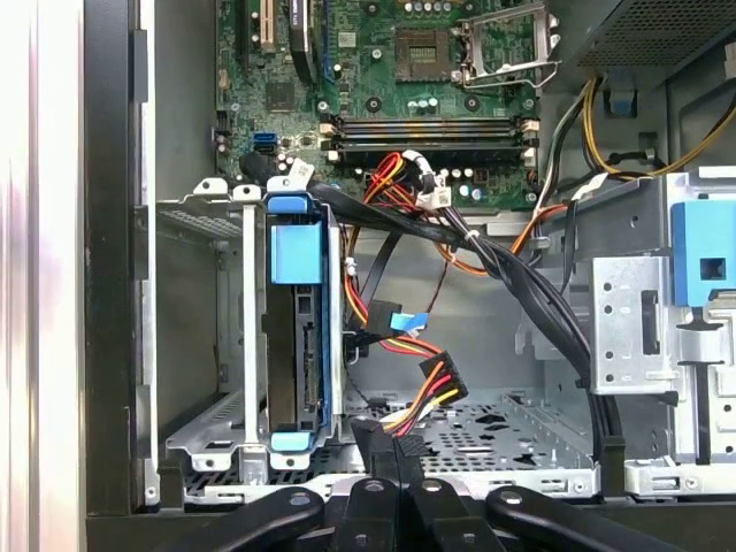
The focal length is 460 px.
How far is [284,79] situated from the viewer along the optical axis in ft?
1.143

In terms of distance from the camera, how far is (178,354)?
10.48 inches

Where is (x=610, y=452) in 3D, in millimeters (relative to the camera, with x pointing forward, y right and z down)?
(192, 104, 73)

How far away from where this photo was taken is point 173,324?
263 mm

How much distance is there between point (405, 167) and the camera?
0.286 metres

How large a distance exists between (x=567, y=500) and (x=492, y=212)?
219mm

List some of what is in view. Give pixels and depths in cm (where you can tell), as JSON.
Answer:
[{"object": "cage", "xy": [213, 346], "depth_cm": 34.0}, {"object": "disk", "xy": [301, 346], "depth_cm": 20.8}, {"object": "blue plug", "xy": [408, 323]}]

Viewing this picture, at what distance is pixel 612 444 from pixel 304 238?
0.521 feet

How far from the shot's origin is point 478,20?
13.45 inches

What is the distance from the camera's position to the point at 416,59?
1.140 feet

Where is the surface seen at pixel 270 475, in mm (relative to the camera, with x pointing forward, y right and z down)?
(203, -42, 87)

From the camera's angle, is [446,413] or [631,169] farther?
[631,169]

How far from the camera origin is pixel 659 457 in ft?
0.681

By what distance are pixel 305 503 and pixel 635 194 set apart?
0.698 feet

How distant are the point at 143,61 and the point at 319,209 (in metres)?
0.098

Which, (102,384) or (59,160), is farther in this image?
(59,160)

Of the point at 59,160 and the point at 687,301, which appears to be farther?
the point at 59,160

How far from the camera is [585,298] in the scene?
27.7 centimetres
